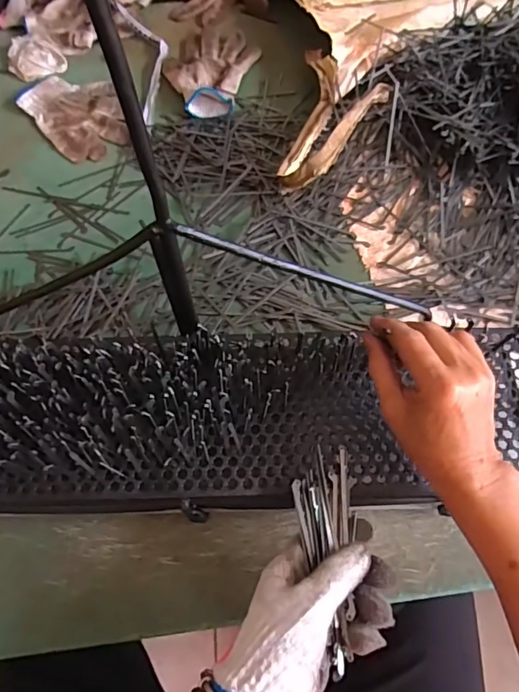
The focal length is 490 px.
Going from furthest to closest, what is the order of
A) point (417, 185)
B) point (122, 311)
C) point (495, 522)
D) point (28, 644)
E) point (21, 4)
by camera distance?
point (21, 4) → point (417, 185) → point (122, 311) → point (28, 644) → point (495, 522)

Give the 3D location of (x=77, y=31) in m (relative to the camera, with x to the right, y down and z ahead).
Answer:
(-0.285, -0.492, 0.764)

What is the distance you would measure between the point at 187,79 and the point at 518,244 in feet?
1.648

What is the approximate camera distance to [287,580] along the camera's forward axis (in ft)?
1.072

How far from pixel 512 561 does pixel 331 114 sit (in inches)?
22.49

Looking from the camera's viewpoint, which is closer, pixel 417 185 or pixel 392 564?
pixel 392 564

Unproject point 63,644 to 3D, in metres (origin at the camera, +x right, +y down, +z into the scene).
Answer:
(-0.168, 0.255, 0.417)

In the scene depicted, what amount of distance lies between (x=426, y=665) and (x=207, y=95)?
28.74 inches

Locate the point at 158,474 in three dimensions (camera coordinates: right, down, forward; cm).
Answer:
(-8.1, 10.4, 39.4)

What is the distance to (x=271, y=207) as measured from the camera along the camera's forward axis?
613 mm

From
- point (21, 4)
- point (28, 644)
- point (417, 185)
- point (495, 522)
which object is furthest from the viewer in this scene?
point (21, 4)

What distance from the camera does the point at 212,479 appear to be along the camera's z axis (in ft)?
1.269

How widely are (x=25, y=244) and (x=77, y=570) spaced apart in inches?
15.37

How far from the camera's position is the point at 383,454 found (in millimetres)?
409

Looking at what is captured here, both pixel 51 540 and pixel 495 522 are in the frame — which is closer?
pixel 495 522

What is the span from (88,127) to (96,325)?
32.3cm

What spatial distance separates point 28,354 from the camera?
0.396 metres

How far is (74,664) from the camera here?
52.6 centimetres

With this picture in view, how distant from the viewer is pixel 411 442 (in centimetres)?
32.5

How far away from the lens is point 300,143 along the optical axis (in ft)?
2.090

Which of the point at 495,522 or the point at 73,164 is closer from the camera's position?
the point at 495,522

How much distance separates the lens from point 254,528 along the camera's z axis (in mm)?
444

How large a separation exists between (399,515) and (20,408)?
338mm
